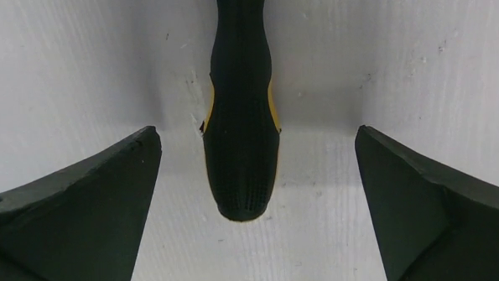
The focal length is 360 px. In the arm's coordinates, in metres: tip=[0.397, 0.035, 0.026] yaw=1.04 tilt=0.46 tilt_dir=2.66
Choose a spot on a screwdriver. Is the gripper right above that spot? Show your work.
Screwdriver: at (240, 127)
Where the gripper would land: (260, 131)
Error right in the picture ≈ -0.007 m
Error up in the picture ≈ 0.011 m
Picture right, in the arm's axes = (cos(yaw), sin(yaw)) = (cos(1.04), sin(1.04)) = (0.506, 0.862)
Picture up, in the arm's axes = (-sin(yaw), cos(yaw)) = (-0.862, 0.506)
Move = error right × picture right + error up × picture up = -0.007 × (0.506, 0.862) + 0.011 × (-0.862, 0.506) = (-0.013, 0.000) m
Goal = tip + move = (0.397, 0.035) + (-0.013, 0.000) = (0.384, 0.035) m
Length of the move = √((-0.013)² + 0.000²) = 0.013 m
Lined up (within 0.02 m)? 0.013 < 0.02, so yes
